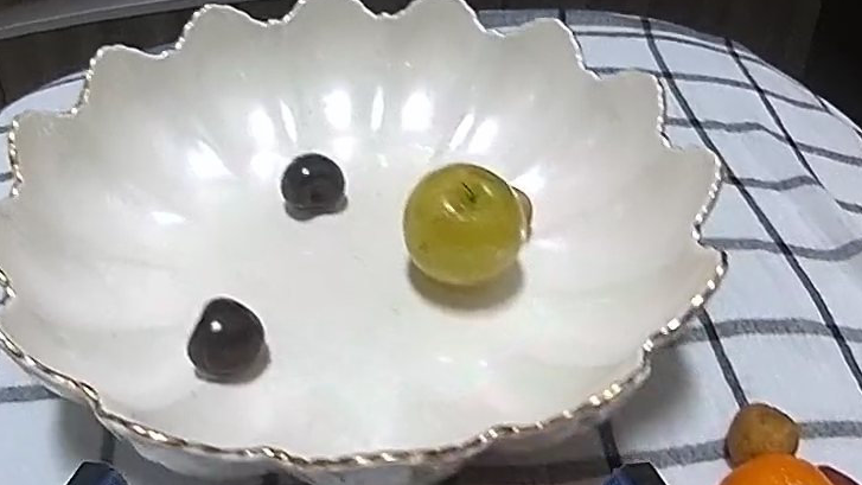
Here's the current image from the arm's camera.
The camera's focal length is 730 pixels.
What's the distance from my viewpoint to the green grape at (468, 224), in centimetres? ~27 centimetres.
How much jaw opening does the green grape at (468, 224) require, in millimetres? ~47 millimetres.
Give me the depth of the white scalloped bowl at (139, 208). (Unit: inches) ~13 inches.
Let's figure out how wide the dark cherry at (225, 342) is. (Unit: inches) ~1 inch.
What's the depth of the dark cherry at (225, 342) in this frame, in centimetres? ~26 centimetres.
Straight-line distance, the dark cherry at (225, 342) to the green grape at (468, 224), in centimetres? ~10 centimetres.
